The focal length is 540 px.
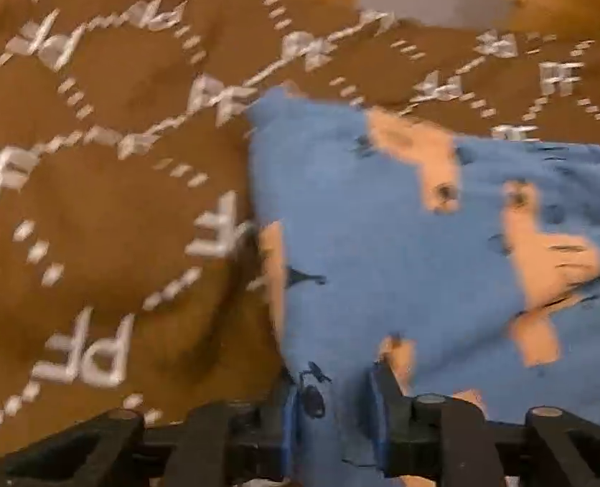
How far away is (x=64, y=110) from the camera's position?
22.8cm

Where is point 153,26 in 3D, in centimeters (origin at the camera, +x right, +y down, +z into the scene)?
(-8.3, -12.1, 27.7)

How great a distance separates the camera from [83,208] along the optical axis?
19.0 centimetres

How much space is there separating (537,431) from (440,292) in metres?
0.107

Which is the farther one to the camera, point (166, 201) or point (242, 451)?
point (166, 201)

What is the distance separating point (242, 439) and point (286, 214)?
11.3 centimetres

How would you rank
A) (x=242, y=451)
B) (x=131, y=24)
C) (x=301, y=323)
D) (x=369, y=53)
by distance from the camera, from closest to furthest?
(x=242, y=451) < (x=301, y=323) < (x=131, y=24) < (x=369, y=53)

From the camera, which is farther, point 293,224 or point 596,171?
point 596,171

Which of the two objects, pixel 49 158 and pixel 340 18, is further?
pixel 340 18

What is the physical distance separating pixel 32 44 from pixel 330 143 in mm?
157

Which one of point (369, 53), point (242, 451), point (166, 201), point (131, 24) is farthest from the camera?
point (369, 53)

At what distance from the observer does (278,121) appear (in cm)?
23.4

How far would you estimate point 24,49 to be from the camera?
229mm

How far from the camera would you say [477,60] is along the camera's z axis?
375 mm

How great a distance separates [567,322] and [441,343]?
56mm

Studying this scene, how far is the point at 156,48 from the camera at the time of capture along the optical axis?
273mm

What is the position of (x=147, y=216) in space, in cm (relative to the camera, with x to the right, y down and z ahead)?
(-5.8, -1.0, 20.1)

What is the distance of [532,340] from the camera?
187 mm

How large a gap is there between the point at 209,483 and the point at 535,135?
345 millimetres

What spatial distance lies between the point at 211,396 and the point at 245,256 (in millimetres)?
57

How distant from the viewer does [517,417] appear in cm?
17.2

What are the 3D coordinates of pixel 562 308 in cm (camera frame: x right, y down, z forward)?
(10.3, 2.5, 19.3)

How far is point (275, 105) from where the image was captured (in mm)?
243
